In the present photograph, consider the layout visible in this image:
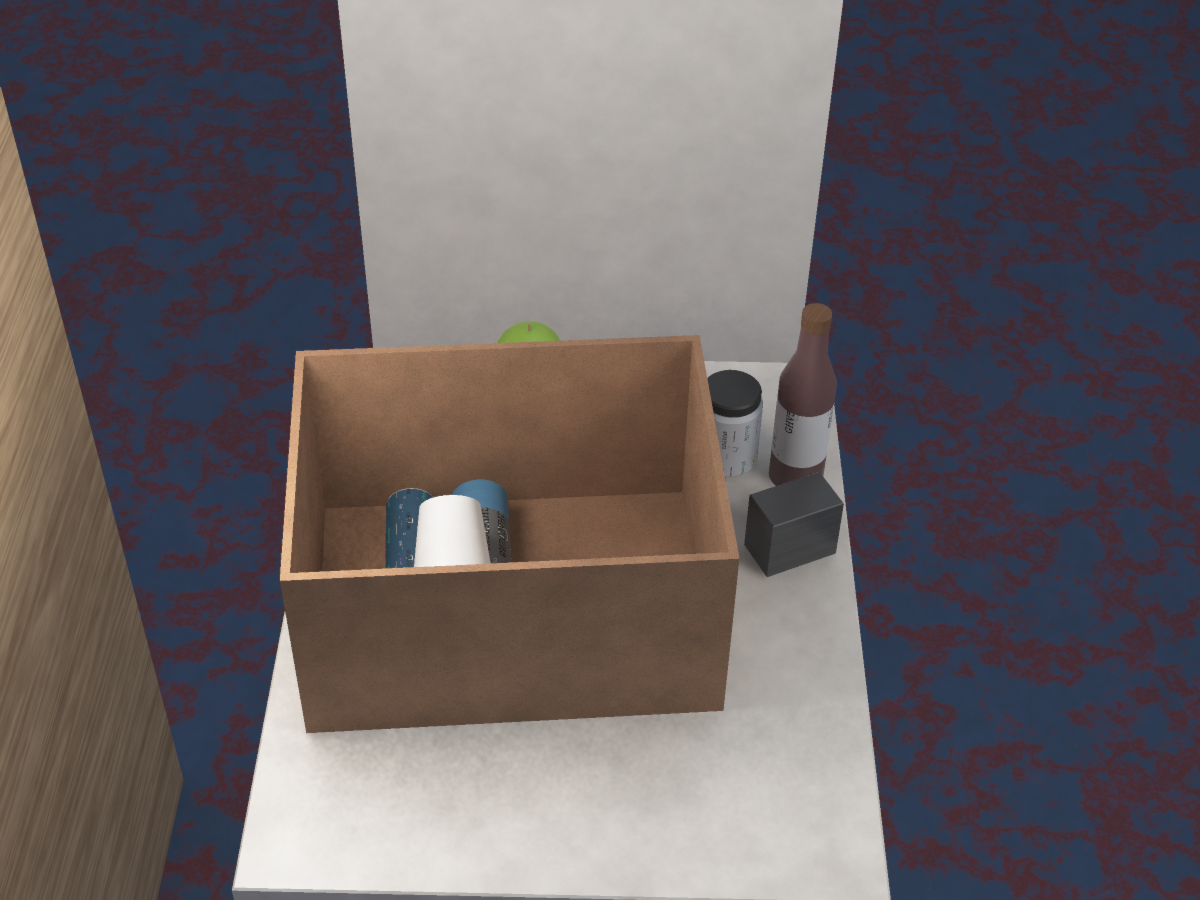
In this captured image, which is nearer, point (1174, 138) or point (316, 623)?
point (316, 623)

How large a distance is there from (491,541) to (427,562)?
12.1 centimetres

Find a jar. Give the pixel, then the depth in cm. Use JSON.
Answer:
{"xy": [736, 418], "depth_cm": 185.4}

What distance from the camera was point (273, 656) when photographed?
286.4 cm

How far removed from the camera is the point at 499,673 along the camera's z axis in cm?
162.3

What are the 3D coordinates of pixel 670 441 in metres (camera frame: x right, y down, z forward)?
(0.074, -0.009, 1.839)

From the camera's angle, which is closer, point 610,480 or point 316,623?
point 316,623

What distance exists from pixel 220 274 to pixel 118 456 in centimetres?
53.8

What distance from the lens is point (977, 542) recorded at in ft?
10.059

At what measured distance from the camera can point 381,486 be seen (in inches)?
72.96

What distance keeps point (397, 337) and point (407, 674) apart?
3.058 ft

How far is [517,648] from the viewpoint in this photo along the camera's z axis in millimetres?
1600

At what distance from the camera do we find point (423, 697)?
1.640 m

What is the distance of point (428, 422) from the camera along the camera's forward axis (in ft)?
5.883

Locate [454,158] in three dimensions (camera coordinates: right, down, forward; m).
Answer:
(-0.187, -0.375, 2.249)

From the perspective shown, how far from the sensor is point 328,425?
1.785 metres

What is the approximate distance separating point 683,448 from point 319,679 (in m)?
0.471

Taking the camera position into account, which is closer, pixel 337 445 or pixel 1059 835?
pixel 337 445
